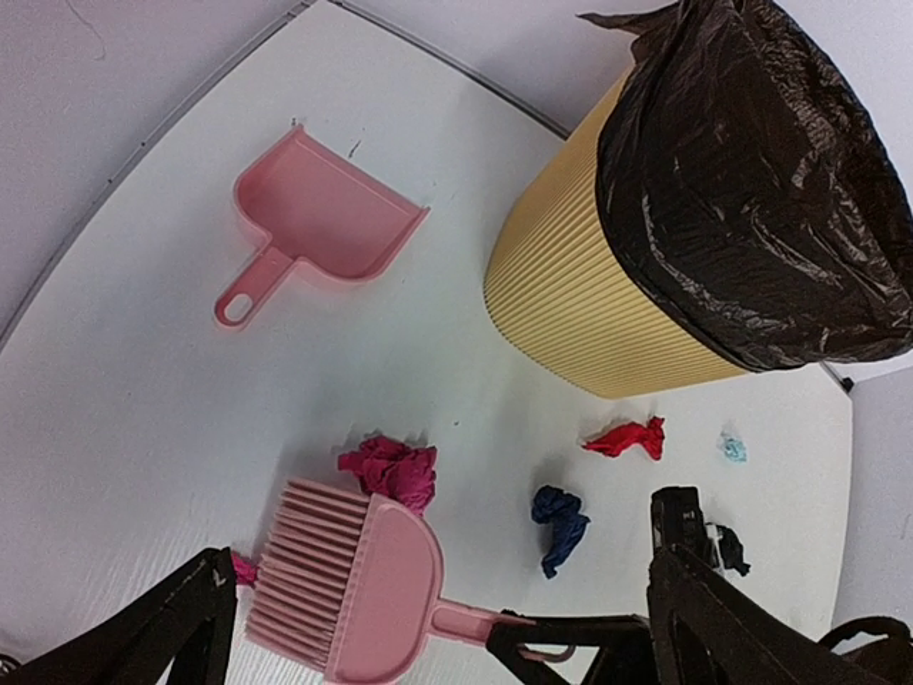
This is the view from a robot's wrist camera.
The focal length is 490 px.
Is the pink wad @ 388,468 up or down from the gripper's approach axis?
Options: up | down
down
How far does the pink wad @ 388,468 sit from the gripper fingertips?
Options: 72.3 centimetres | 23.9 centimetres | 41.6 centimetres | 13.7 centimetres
23.9 centimetres
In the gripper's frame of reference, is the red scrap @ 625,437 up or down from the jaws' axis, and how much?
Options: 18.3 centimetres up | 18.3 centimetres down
18.3 centimetres down
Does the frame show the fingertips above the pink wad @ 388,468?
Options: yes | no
no
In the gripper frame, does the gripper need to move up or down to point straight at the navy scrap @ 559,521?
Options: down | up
down
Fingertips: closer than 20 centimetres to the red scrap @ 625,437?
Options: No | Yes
No
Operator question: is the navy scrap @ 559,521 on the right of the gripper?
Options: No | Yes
Yes
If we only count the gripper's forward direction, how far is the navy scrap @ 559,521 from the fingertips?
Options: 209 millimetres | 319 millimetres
209 millimetres
